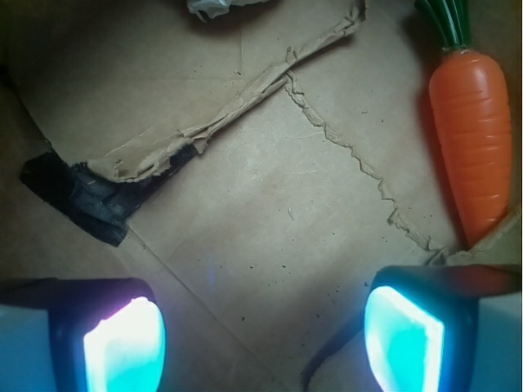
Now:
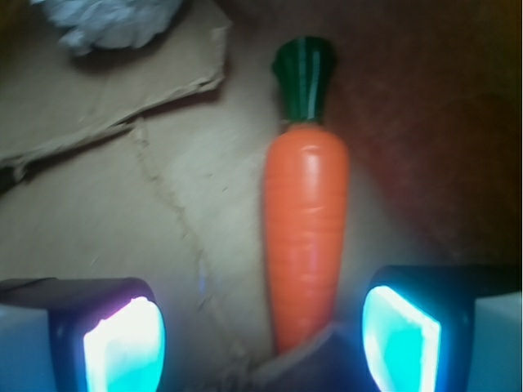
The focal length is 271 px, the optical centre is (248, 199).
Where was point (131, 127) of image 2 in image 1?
[284, 82]
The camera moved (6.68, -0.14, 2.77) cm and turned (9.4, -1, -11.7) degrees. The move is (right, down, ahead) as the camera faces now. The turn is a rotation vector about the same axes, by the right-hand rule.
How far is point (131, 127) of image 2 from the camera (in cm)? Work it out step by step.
Same point in image 1: (284, 82)
Lens distortion: small
Corrected for the turn = (284, 82) rotated by (-9.4, 1, 11.7) degrees = (304, 141)
Shift in x = 304 - 131 = 173 px
Pixels from centre = 304 - 248 = 56 px
Depth = (focal length × move right - pixels from centre × move ahead) / shift = (271 × 6.68 - 56 × 2.77) / 173 = (1810.28 - 155.12) / 173 = 1655.16 / 173 = 9.6 cm
